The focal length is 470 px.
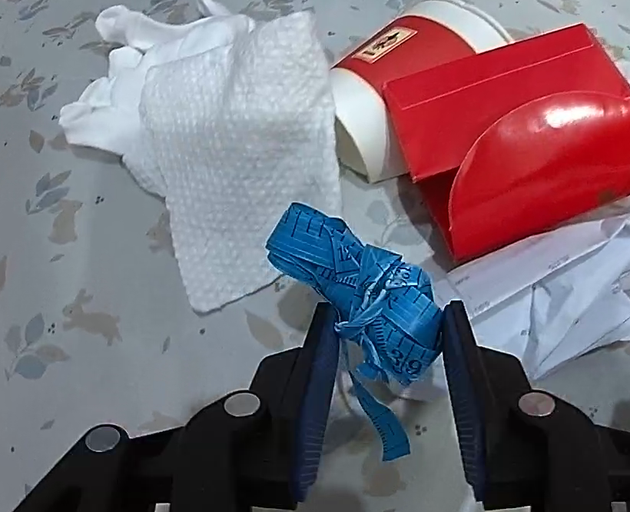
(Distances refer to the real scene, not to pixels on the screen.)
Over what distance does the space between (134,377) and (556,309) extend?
15.0cm

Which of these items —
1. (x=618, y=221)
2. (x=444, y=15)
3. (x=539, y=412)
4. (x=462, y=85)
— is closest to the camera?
(x=539, y=412)

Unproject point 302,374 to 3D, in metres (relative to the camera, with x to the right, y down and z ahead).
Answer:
(-0.003, 0.023, 0.091)

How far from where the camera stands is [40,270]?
0.181m

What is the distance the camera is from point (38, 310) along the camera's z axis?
174 mm

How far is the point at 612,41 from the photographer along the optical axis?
0.797 feet

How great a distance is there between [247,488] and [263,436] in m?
0.011

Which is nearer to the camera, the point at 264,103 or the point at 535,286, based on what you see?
the point at 535,286

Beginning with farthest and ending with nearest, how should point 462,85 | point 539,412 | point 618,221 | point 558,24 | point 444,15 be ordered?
point 558,24 > point 444,15 > point 462,85 > point 618,221 > point 539,412

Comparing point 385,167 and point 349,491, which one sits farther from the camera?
point 385,167

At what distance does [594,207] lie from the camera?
5.84 inches

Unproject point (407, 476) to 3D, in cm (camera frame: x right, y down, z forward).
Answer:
(2.9, 7.6, 14.7)

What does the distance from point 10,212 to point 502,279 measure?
0.216 metres

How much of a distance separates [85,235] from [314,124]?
110mm

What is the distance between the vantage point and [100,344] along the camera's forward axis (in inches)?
6.63

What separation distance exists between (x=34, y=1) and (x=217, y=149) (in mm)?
273

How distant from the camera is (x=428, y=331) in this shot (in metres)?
0.116

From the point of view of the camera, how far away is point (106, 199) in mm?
196

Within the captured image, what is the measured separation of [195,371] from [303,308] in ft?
0.152

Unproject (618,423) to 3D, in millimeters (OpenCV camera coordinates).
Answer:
(112, 69, 146)

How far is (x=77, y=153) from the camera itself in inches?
8.24

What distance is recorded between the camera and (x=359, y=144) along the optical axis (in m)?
0.173

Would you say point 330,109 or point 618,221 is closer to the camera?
point 618,221
